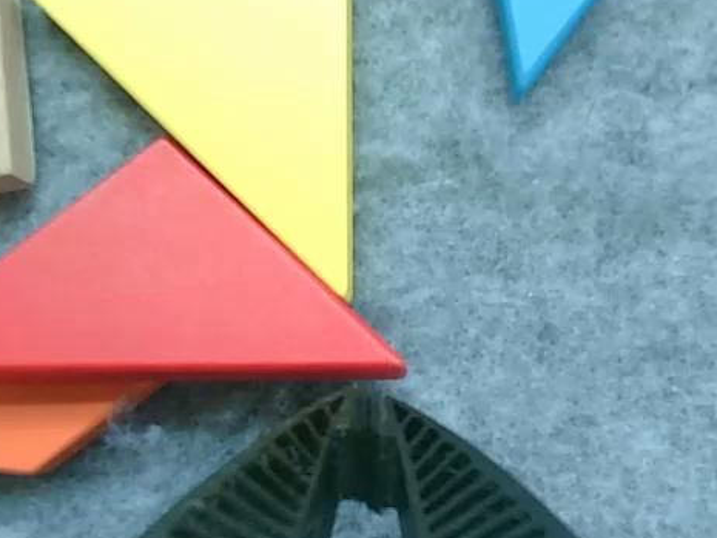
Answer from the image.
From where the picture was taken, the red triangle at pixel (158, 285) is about 12.9cm away.
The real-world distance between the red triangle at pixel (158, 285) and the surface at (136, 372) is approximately 1.6cm.
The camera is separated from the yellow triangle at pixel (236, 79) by 13.9cm.
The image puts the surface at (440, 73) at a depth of 14.3cm.
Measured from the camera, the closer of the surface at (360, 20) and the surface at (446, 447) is the surface at (446, 447).
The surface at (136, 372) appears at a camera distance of 12.5cm.
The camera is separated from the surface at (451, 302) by 13.5cm.
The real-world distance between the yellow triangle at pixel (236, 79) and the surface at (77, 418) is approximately 7.0cm.
